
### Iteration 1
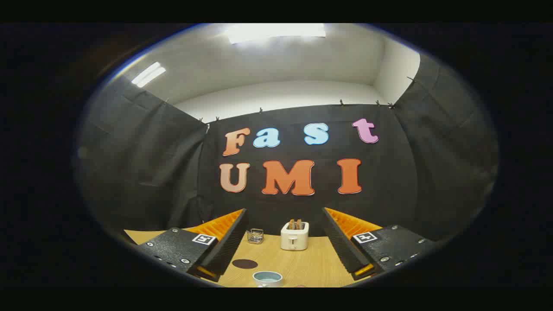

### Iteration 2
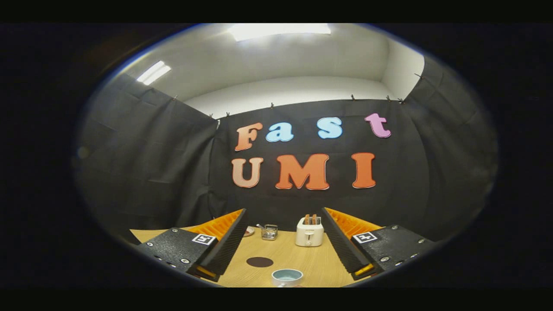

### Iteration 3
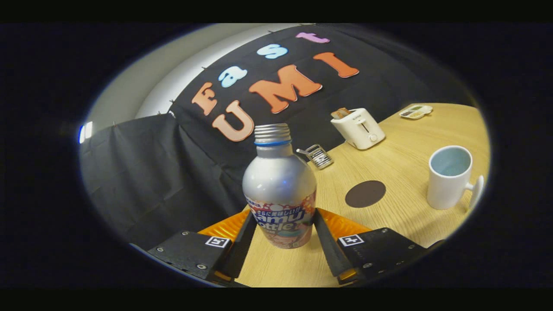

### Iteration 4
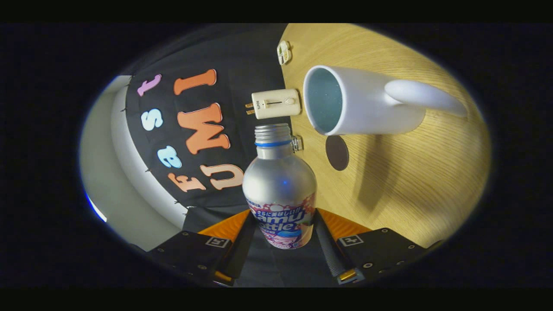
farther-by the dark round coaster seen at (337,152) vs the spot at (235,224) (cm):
19.0
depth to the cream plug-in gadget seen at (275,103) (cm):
42.9
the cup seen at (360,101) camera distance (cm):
8.0
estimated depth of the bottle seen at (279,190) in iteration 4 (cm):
10.3
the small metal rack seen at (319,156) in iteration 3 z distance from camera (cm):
61.2
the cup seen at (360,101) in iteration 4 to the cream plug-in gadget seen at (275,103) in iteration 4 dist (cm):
39.3
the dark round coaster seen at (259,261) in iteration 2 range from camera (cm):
48.6
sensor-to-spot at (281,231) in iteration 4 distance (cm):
12.0
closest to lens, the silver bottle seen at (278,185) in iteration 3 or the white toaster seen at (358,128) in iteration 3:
silver bottle
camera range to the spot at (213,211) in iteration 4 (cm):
129.4
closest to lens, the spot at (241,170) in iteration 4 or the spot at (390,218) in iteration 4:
spot at (390,218) in iteration 4
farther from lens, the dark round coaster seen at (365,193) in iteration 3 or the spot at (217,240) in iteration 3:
dark round coaster seen at (365,193) in iteration 3
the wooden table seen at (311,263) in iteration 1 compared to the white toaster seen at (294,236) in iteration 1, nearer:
wooden table
